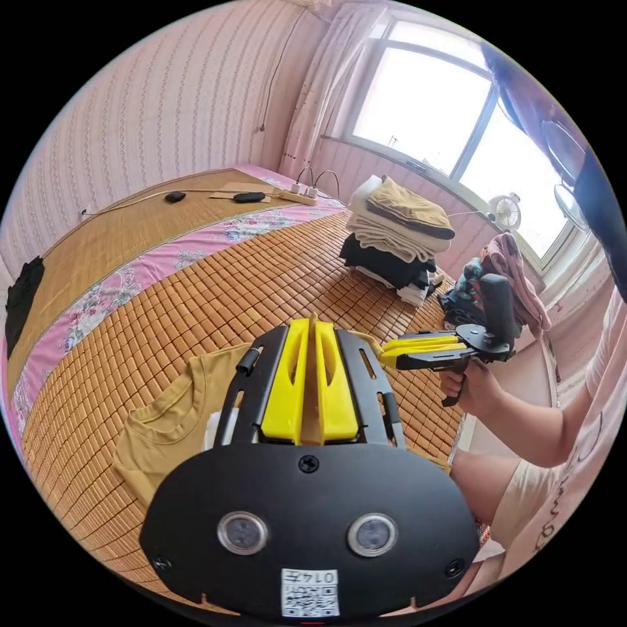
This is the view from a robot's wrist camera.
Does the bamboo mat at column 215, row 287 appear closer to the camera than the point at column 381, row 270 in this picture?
yes
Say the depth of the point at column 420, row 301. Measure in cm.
53.4 cm
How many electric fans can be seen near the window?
There is one fan near the window.
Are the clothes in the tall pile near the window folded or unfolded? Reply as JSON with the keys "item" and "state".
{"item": "clothes pile", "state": "folded"}
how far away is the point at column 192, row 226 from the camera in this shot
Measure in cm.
54.1 cm
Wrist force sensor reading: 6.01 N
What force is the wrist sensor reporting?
6.01 N
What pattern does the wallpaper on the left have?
Vertical stripes
